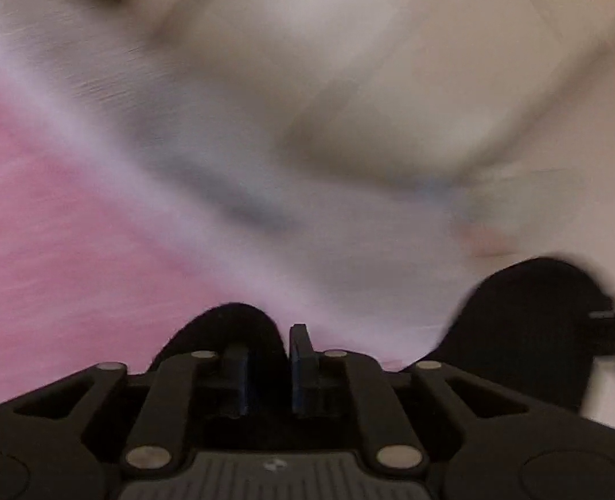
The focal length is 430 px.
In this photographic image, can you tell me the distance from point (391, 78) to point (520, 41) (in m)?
0.608

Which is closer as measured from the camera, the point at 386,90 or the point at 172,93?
the point at 172,93

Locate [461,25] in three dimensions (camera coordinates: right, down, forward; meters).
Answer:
(0.645, -0.910, 1.521)

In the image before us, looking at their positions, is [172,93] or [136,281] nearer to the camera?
[136,281]

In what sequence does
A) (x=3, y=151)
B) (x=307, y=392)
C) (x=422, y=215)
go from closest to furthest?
(x=307, y=392)
(x=3, y=151)
(x=422, y=215)

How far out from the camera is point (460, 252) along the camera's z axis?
1.385 meters

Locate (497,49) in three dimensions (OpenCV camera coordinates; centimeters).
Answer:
(81.3, -83.7, 155.9)

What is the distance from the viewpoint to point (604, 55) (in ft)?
4.851

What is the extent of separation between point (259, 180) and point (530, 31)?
4.573ft

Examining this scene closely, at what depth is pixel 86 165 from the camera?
2.636ft

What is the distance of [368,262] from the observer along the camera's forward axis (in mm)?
1097

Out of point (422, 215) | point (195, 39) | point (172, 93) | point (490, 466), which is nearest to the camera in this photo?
point (490, 466)

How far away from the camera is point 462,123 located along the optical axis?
1.759m

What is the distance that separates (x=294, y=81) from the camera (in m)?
1.715

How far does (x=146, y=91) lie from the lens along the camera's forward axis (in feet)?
2.980

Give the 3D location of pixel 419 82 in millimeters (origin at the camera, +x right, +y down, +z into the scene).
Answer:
(478, -695, 1679)

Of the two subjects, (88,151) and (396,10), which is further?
(396,10)

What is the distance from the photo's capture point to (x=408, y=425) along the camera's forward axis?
7.5 cm

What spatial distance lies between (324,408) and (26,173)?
0.815 metres

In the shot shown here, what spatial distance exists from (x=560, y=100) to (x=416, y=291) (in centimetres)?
128.0

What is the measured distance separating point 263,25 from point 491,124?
106.9 centimetres

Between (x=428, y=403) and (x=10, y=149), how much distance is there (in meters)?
0.884

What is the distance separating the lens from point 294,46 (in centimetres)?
163.0
